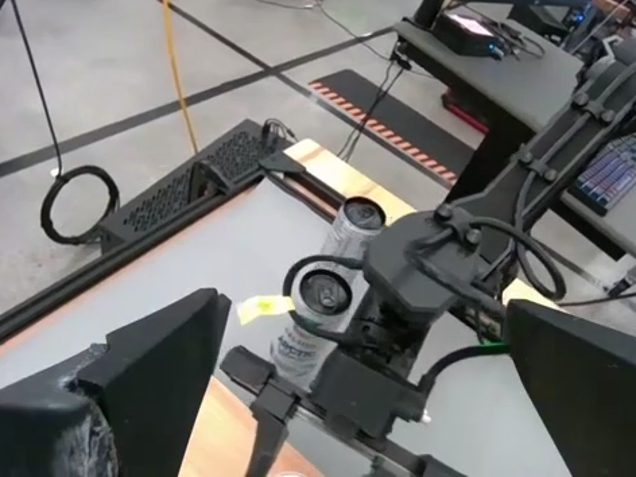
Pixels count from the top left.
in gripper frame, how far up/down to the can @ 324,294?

13.9 cm down

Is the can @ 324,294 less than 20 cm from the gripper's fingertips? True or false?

False

